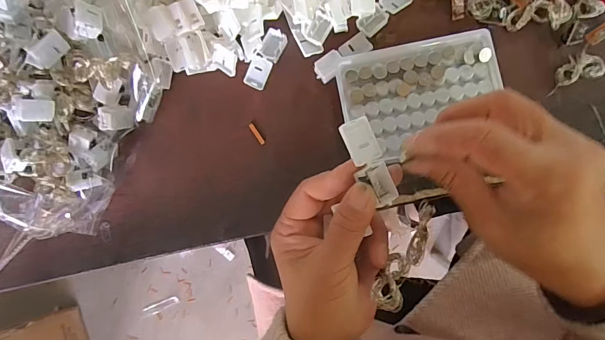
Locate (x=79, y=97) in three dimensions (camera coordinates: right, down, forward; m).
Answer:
(-0.191, -0.062, 0.329)

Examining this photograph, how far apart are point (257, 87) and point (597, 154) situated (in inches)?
10.32

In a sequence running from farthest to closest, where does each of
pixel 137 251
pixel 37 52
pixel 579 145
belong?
pixel 137 251, pixel 37 52, pixel 579 145

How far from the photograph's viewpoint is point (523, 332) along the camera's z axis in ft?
1.17

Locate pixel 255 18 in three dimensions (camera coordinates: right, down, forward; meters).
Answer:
(-0.039, -0.128, 0.326)

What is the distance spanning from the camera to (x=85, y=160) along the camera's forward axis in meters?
0.34

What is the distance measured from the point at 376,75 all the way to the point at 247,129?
0.410 feet

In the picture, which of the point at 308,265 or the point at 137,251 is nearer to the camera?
the point at 308,265

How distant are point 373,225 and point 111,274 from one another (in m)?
1.06

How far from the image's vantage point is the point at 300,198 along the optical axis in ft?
0.85

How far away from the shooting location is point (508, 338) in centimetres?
35.6

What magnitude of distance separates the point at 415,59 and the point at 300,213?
0.17 metres

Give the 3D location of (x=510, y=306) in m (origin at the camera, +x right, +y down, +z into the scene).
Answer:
(0.199, 0.130, 0.367)

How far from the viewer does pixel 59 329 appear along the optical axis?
3.241ft

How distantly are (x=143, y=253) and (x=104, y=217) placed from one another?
52 mm

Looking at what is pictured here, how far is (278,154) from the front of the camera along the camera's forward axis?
0.35m

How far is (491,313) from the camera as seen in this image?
0.37m

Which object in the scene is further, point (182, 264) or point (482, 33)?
point (182, 264)

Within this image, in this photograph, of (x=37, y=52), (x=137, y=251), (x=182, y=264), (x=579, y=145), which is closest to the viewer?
(x=579, y=145)

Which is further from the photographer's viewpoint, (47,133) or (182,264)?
(182,264)

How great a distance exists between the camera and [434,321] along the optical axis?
36.1 centimetres

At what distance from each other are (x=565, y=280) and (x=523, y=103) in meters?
0.10

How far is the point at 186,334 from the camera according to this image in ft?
3.50
